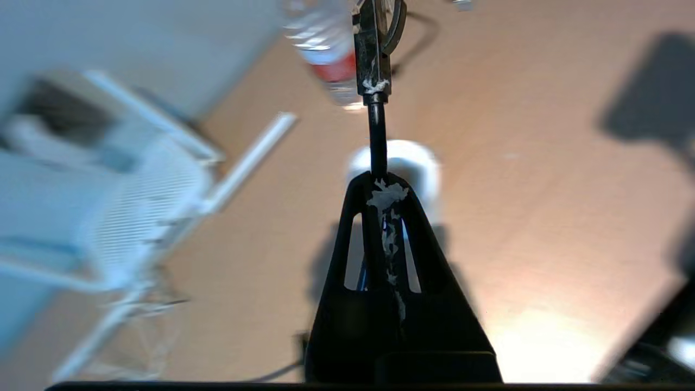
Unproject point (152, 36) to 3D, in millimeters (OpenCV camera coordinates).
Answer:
(-310, -261, 556)

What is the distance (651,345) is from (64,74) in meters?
0.756

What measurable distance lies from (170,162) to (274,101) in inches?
8.18

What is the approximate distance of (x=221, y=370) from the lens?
1.647 feet

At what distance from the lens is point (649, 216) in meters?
0.380

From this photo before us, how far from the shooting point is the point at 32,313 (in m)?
0.586

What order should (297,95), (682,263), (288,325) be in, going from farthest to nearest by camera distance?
(297,95) > (288,325) > (682,263)

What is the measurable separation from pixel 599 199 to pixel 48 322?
0.831m

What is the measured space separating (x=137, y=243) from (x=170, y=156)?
167mm

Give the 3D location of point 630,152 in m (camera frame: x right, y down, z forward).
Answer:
(0.327, -0.056, 0.403)

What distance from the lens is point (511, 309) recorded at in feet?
1.325

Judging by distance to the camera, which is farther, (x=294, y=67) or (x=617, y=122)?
(x=294, y=67)

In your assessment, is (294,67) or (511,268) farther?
(294,67)

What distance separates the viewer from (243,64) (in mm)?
689

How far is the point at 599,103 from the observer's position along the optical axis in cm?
43.0

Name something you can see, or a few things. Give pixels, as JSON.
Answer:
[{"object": "black ethernet cable", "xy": [377, 136]}]

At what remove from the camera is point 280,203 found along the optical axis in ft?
1.877

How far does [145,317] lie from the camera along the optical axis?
0.548 meters
